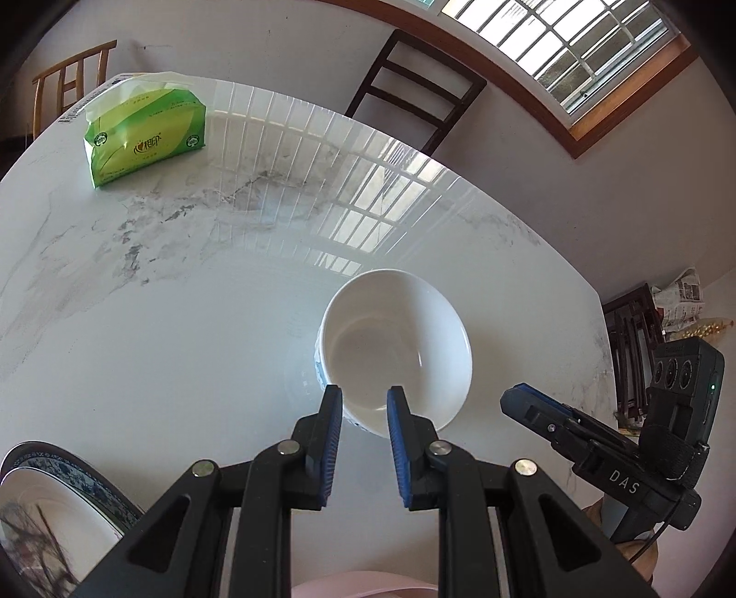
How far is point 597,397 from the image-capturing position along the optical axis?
1.335ft

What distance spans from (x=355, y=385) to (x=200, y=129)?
0.943 feet

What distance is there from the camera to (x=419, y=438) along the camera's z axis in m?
0.084

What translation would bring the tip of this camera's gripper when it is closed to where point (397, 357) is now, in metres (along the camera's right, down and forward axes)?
(0.028, -0.003, 0.092)

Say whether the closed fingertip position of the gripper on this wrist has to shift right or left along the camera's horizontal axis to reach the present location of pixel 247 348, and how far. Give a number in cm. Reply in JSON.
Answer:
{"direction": "left", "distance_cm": 8.2}

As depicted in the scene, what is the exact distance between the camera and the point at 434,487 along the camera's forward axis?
6.6 centimetres

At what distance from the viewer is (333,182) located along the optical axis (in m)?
0.285

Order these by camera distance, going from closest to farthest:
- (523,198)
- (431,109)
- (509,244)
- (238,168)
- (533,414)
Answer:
(533,414) → (238,168) → (509,244) → (431,109) → (523,198)

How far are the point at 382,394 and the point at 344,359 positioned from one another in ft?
0.135

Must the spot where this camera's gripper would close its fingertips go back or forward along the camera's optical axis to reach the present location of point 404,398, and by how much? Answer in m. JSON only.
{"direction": "back", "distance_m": 0.024}

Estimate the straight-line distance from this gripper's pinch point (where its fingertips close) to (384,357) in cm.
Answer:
9.1

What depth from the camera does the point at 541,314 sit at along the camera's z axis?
37.9 cm

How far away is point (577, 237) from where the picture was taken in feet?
3.654

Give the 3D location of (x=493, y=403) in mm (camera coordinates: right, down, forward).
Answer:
(140, 92, 270)

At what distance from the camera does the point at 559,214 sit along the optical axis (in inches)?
40.34

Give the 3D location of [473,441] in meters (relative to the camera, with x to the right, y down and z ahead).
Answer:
(0.108, 0.120, 0.242)

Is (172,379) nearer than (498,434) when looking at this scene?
Yes

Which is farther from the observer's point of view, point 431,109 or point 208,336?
point 431,109

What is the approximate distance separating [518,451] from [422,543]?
0.156 m

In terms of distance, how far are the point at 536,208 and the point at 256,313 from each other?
129.0 cm

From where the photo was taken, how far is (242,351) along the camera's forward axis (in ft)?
0.613

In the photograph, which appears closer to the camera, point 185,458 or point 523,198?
point 185,458

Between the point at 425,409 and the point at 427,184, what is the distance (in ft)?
1.024

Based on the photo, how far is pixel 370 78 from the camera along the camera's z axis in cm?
62.2

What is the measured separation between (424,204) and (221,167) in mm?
250

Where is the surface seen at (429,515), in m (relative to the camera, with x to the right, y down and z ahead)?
(0.058, 0.171, 0.196)

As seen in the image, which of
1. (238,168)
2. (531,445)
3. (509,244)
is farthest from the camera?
(509,244)
